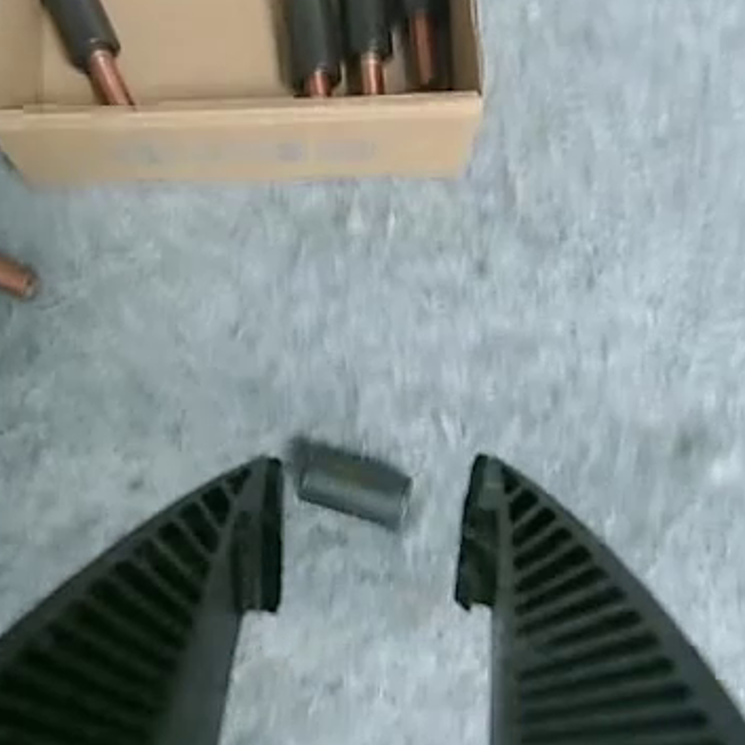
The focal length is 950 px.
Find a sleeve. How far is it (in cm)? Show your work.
Pixel: (351, 488)
Edges: (285, 461), (405, 501)
Size in pixels = sqrt((405 - 285)^2 + (501 - 461)^2) = 126 px
Physical size ≈ 4.2 cm
Depth = focal length * physical size / size in pixels = 950 * 4.2 / 126 = 31.7 cm
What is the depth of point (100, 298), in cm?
32.4
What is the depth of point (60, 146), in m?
0.298
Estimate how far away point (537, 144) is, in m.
0.343
